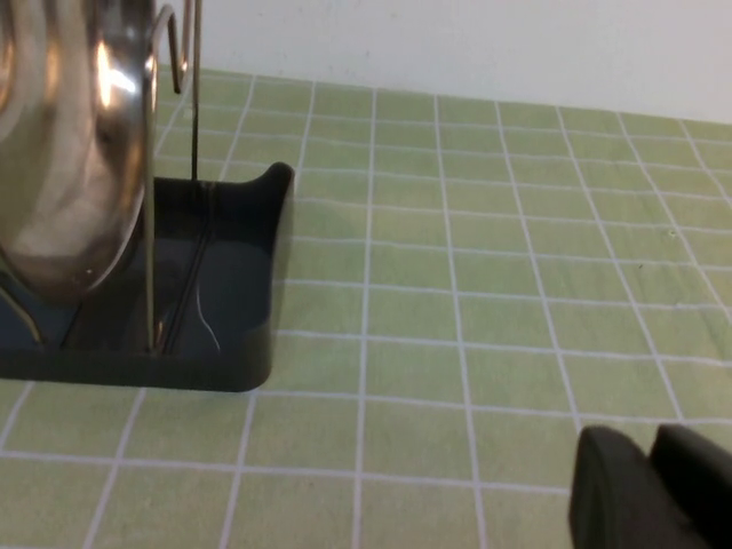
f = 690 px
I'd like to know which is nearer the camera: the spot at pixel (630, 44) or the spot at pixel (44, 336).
The spot at pixel (44, 336)

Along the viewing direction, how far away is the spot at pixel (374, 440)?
30.8 cm

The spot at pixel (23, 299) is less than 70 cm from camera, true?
Yes

